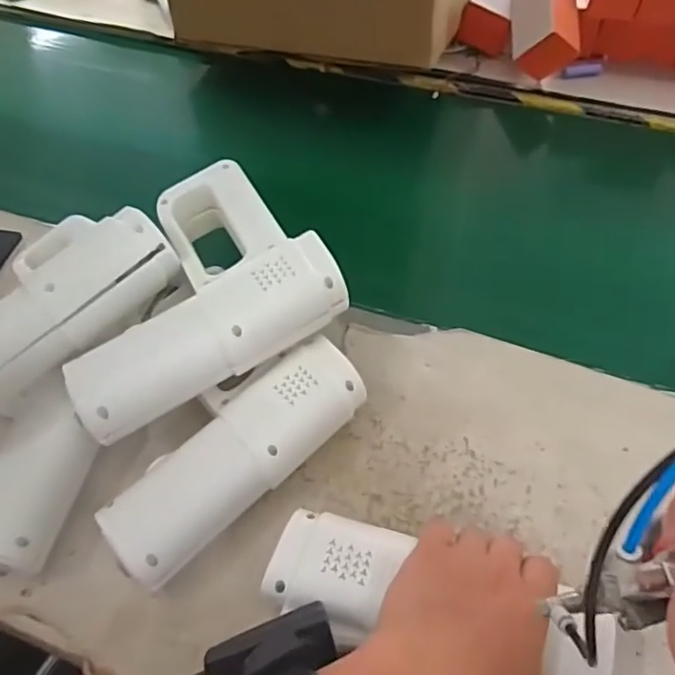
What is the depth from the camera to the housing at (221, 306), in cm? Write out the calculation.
Edge pixels: (66, 389), (324, 243)
True size across the view: about 23.6 cm
Size in pixels = sqrt((324 - 66)^2 + (389 - 243)^2) = 296 px
Focal length: about 590 px
Depth = focal length * true size / size in pixels = 590 * 23.6 / 296 = 47.0 cm
